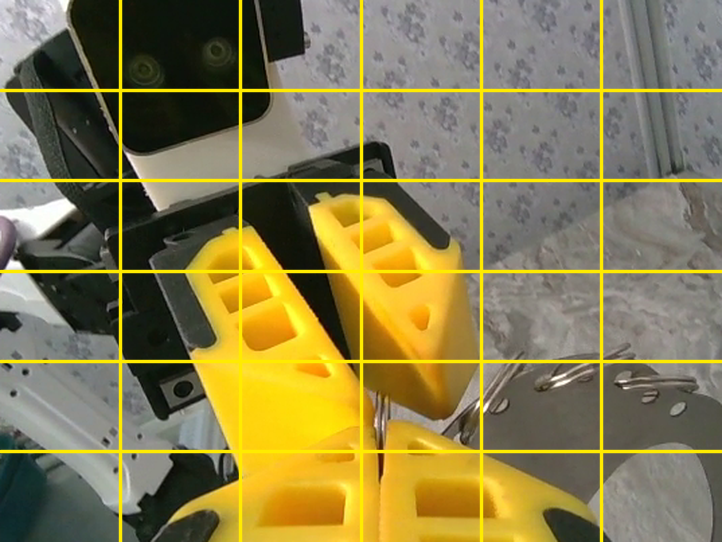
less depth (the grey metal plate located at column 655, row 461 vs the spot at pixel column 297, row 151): spot at pixel column 297, row 151
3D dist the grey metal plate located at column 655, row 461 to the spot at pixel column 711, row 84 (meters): 0.50
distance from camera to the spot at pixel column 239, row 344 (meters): 0.10
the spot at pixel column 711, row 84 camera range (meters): 0.66
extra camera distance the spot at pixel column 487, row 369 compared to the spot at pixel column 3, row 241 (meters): 0.34
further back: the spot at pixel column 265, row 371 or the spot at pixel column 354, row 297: spot at pixel column 354, row 297
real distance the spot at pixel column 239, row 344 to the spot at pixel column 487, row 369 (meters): 0.57
